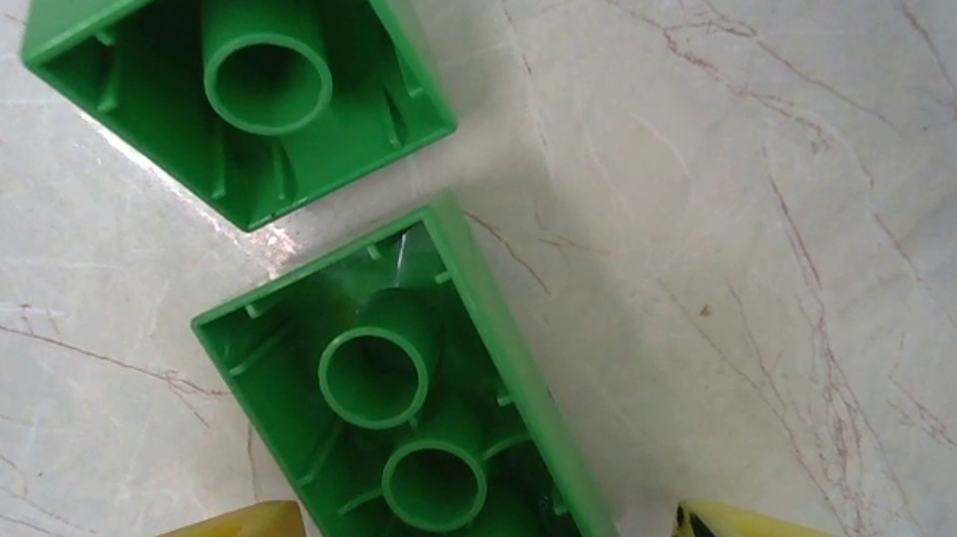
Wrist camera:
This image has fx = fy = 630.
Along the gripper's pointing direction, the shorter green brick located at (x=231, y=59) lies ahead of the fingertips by 6 millimetres.
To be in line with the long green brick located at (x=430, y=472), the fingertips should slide 8 millimetres to the left.
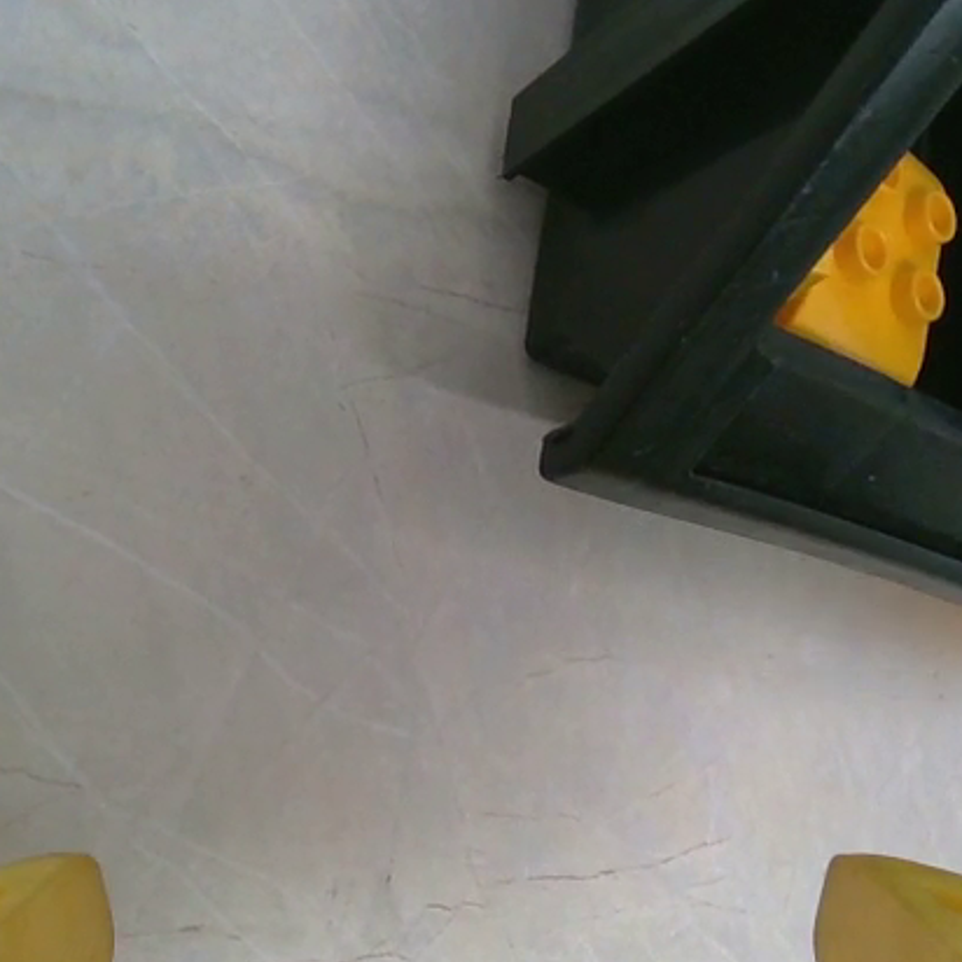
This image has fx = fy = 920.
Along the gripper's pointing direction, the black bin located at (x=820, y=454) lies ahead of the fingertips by 48 millimetres.
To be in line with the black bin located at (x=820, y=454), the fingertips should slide 48 millimetres to the right.
